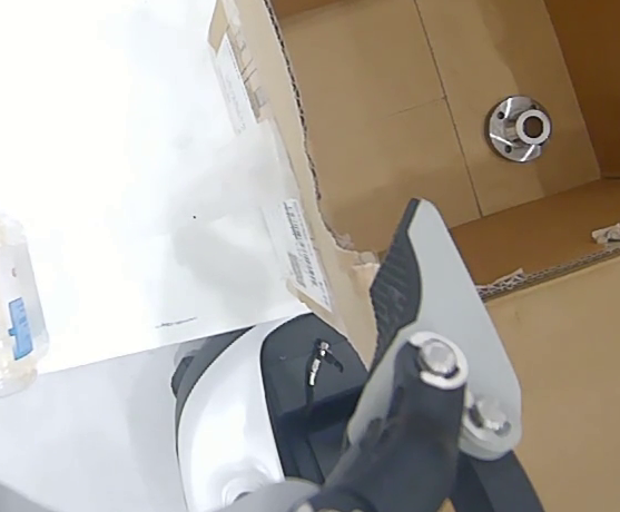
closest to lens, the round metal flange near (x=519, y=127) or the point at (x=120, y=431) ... The round metal flange near (x=519, y=127).
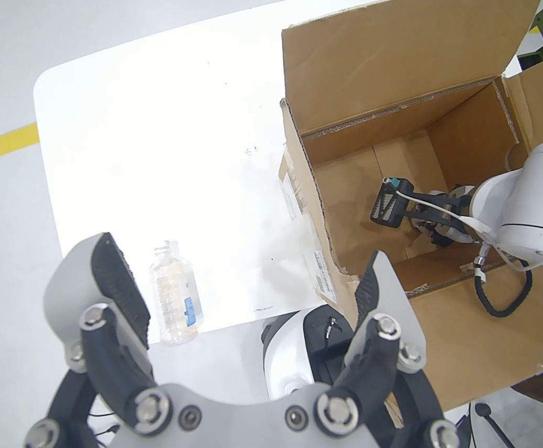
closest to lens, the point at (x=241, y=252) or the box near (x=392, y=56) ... The box near (x=392, y=56).
